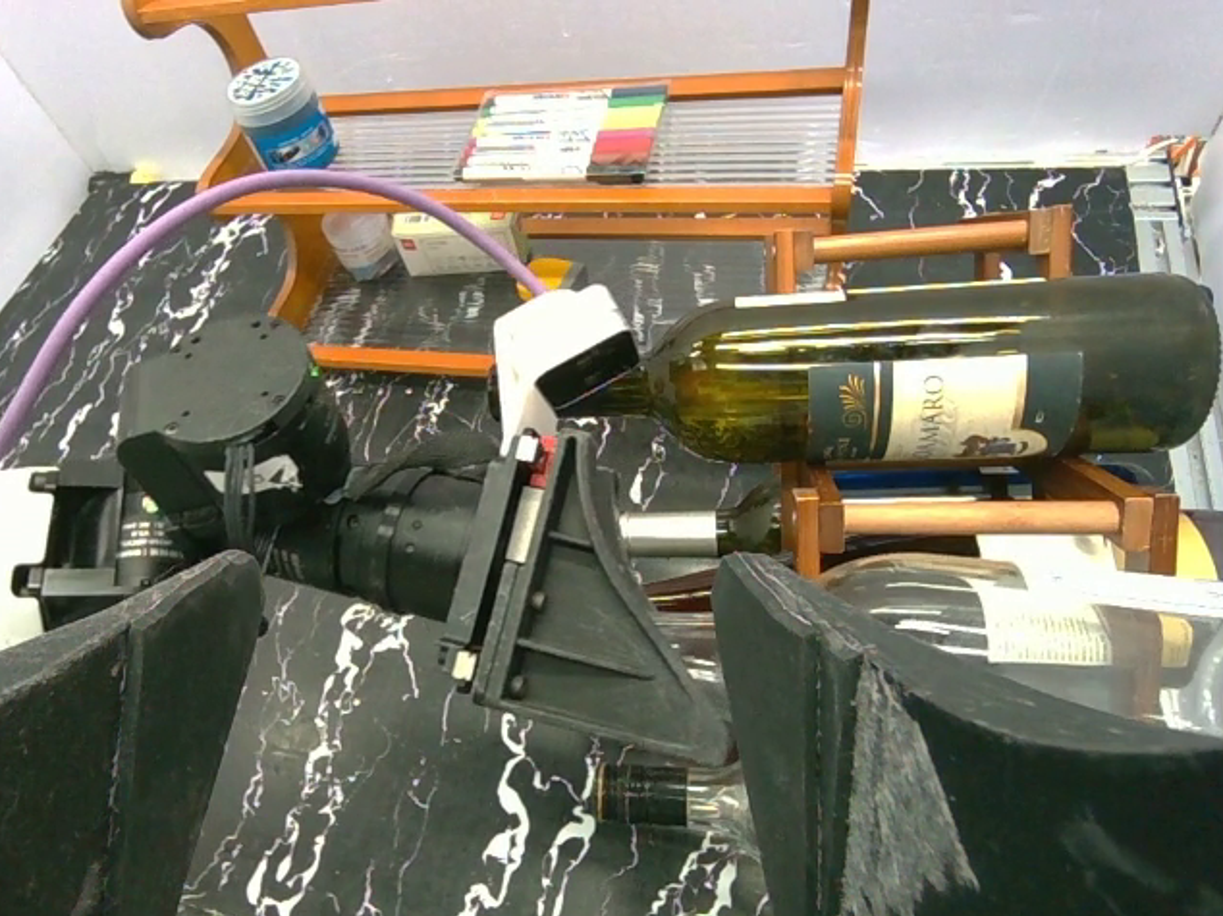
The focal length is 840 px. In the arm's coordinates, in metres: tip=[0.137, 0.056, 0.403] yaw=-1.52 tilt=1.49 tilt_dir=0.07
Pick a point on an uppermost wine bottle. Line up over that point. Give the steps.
Uppermost wine bottle: pixel (977, 371)
Spot straight below the gripper: (681, 896)
Gap right in the picture ≈ 0.153 m
Gap up in the picture ≈ 0.144 m
Picture right, in the arm's axes = (cos(yaw), sin(yaw)) = (cos(-1.52), sin(-1.52)) = (0.051, -0.999)
Picture up, in the arm's axes = (-sin(yaw), cos(yaw)) = (0.999, 0.051)
Move = gap right × picture right + gap up × picture up = 0.153 × (0.051, -0.999) + 0.144 × (0.999, 0.051) = (0.152, -0.146) m
Target = tip + move = (0.137, 0.056) + (0.152, -0.146) = (0.289, -0.090) m
Length of the move = √(0.152² + (-0.146)²) = 0.211 m
Already lined up (within 0.02 m)? 0.211 ≥ 0.02, so no
